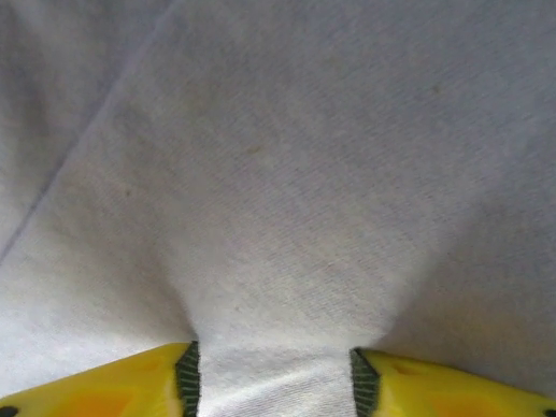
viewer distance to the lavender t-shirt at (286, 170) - 2.6 in
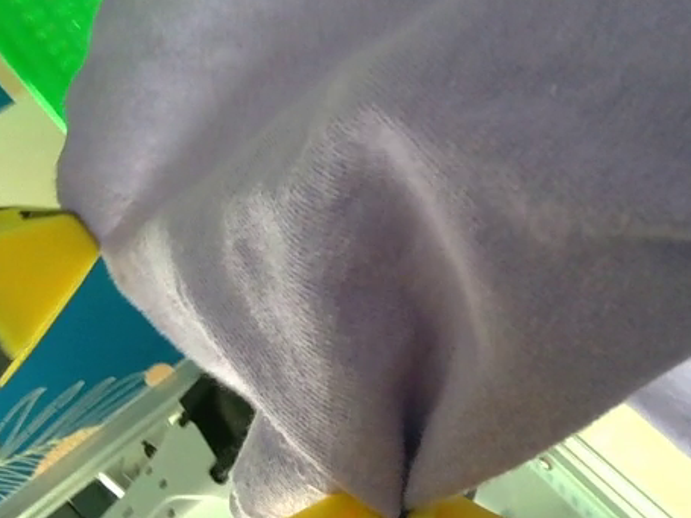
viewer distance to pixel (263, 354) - 3.6 in
